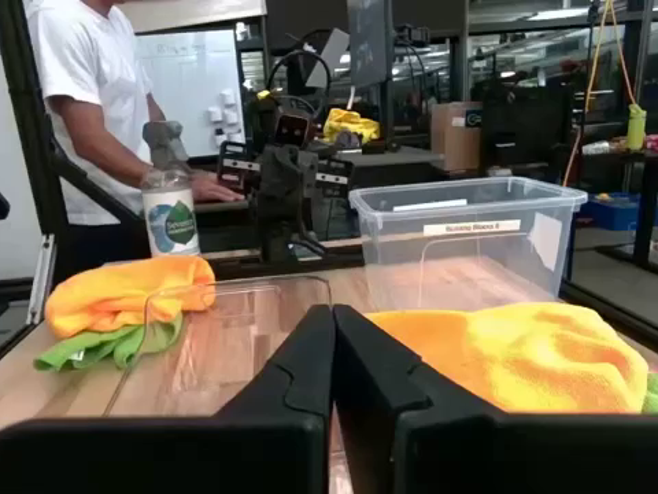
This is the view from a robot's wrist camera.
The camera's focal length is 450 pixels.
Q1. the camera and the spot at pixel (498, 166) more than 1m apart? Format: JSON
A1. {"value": true}

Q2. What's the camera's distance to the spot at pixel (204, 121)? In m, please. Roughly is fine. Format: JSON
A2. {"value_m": 3.4}

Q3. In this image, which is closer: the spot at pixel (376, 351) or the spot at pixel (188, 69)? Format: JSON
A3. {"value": "spot at pixel (376, 351)"}

